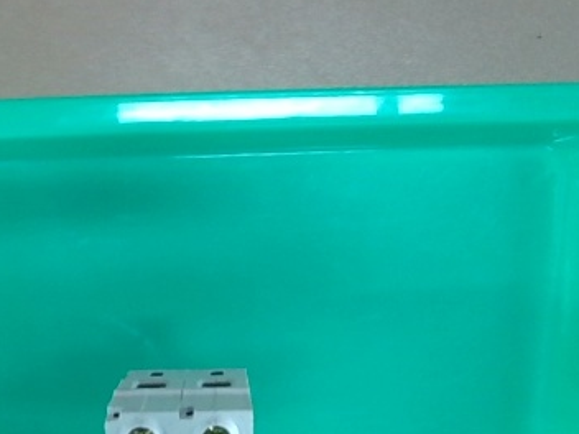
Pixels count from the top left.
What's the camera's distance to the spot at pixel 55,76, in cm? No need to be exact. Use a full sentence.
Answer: Along the camera's viewing axis, the spot at pixel 55,76 is 26 cm out.
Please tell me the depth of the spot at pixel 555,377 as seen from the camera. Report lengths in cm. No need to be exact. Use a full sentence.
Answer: Relative to the camera, the spot at pixel 555,377 sits at a depth of 30 cm.
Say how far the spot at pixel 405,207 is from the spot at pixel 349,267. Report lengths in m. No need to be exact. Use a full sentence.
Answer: Taking depth into account, the spot at pixel 405,207 and the spot at pixel 349,267 are 0.04 m apart.
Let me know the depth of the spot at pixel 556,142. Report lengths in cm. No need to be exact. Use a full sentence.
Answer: The z-distance from the camera to the spot at pixel 556,142 is 28 cm.
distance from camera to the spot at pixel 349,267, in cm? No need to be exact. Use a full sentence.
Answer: The range from the camera to the spot at pixel 349,267 is 29 cm.
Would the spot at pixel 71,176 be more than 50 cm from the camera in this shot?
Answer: No
